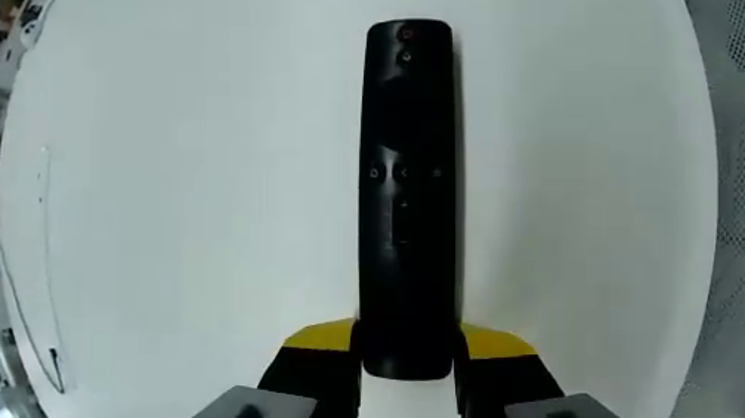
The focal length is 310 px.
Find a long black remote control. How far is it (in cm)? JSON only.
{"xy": [408, 115], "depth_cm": 11.4}
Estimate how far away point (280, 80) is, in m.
0.145
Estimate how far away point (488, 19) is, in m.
0.143
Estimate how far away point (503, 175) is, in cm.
13.3
